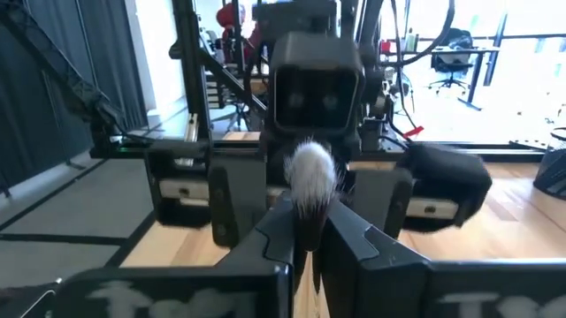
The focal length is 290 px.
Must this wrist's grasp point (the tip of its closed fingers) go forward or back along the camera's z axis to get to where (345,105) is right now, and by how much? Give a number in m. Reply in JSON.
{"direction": "forward", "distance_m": 0.049}

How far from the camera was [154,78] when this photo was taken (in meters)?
3.41

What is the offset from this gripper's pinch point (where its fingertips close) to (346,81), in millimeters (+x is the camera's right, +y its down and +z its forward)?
(23, -57, 38)

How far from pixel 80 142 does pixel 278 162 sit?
300.1 cm

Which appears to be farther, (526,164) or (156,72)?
(156,72)

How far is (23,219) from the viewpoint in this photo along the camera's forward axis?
1796 mm

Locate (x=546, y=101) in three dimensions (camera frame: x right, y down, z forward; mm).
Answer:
(3345, -715, 3601)

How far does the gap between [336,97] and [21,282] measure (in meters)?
1.82

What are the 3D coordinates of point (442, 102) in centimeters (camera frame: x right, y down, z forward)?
(225.8, -78.1, 400.7)

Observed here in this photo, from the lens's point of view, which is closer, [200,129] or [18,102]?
[200,129]

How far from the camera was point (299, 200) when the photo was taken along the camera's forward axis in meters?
0.08

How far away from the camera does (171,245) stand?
38.6 cm

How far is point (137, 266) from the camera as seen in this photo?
353 mm

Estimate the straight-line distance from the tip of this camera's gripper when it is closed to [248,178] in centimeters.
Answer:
4.3

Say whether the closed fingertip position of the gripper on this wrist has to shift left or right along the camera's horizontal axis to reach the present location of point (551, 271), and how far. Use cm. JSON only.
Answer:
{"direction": "right", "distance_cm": 2.2}

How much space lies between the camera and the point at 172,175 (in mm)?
161

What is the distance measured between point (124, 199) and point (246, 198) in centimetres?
216.9

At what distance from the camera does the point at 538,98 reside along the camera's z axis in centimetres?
370.9

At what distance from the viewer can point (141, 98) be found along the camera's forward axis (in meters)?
3.26

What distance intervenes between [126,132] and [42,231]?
1498 millimetres

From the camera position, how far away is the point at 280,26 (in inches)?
7.61

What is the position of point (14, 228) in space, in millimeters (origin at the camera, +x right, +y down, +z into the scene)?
(-1608, 427, 1721)

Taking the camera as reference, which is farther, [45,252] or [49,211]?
[49,211]

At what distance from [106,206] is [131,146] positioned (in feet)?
5.03

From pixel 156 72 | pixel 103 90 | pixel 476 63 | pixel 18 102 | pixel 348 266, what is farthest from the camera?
pixel 476 63

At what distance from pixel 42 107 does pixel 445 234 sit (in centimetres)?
280.0

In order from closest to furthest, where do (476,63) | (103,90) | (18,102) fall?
(18,102) < (103,90) < (476,63)
